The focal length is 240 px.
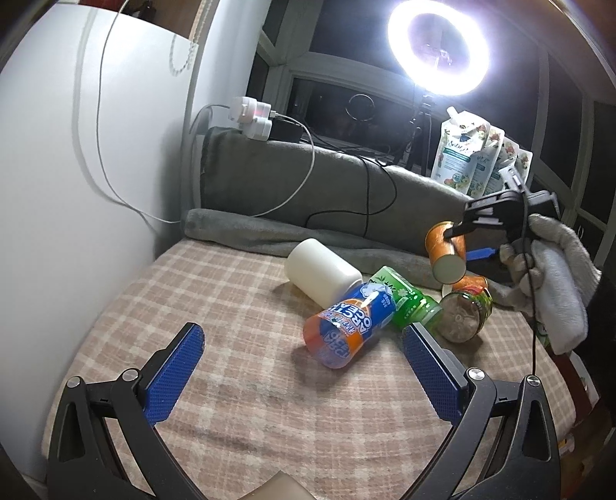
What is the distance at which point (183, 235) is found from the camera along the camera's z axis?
411 mm

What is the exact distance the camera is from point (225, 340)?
0.245 meters

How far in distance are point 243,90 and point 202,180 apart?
1.237 ft

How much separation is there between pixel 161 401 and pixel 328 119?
1.224m

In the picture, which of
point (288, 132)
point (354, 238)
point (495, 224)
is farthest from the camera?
point (354, 238)

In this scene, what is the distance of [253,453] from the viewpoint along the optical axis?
5.63 inches

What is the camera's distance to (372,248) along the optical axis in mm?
434

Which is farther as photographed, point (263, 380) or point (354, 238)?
point (354, 238)

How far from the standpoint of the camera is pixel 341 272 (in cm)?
30.1

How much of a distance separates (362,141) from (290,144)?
33.31 inches

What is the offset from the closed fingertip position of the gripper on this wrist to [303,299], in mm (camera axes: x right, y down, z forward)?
(0, 27, 209)

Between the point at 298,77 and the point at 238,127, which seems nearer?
the point at 238,127

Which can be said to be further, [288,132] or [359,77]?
[359,77]

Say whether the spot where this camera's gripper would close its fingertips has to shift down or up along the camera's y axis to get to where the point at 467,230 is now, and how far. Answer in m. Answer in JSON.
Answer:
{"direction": "up", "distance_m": 0.068}

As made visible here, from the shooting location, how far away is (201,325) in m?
0.254

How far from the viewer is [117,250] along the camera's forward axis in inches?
11.22

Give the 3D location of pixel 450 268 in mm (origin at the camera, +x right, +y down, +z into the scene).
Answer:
(196, 16, 274)

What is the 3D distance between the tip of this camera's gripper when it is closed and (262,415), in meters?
0.126

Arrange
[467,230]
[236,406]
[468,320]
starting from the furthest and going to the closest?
1. [468,320]
2. [467,230]
3. [236,406]

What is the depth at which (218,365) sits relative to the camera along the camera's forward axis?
21.4 cm

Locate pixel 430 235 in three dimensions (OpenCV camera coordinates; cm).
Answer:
(18.4, -3.0, 31.2)

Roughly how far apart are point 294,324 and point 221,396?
5.26 inches

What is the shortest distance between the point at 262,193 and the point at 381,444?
42.5 cm

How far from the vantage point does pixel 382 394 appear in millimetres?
219

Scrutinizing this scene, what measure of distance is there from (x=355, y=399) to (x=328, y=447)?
0.065m

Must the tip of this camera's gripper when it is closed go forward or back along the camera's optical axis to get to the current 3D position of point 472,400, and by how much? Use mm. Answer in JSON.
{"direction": "back", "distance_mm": 82}

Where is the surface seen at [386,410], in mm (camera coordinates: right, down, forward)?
(87, 163, 201)
